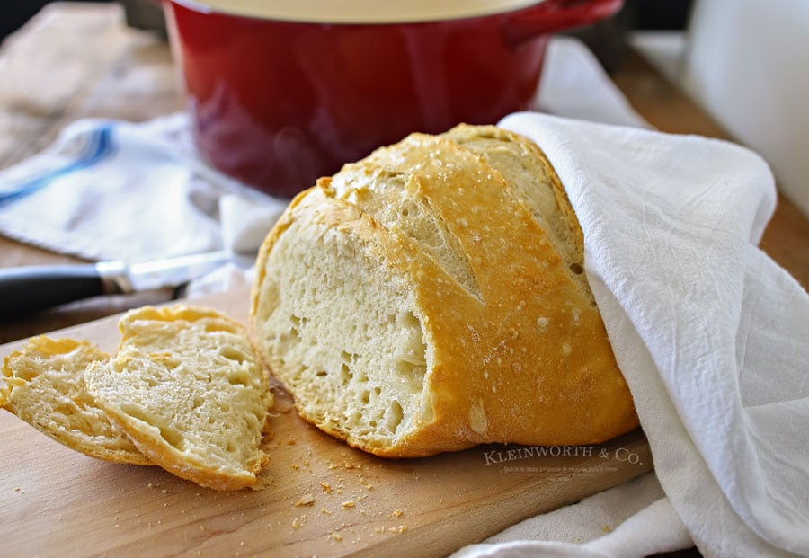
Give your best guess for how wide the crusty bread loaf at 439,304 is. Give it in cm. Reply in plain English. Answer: The width across the crusty bread loaf at 439,304 works out to 15.8 cm.
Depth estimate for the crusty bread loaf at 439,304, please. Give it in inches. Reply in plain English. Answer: From the viewpoint of this photo, the crusty bread loaf at 439,304 is 21.0 in away.
